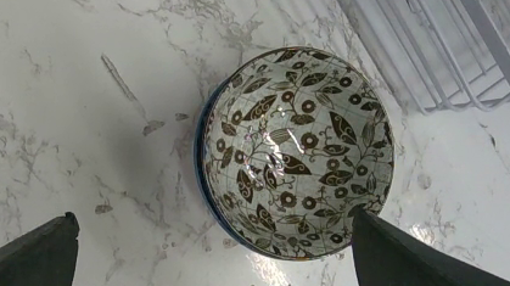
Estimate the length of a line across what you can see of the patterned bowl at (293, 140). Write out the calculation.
Physical size ≈ 11.6 cm
Edges: (223, 226), (367, 82)
Apparent size = √((367 - 223)² + (226 - 82)²) = 204 px
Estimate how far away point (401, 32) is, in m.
0.386
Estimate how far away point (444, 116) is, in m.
0.386
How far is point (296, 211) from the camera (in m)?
0.300
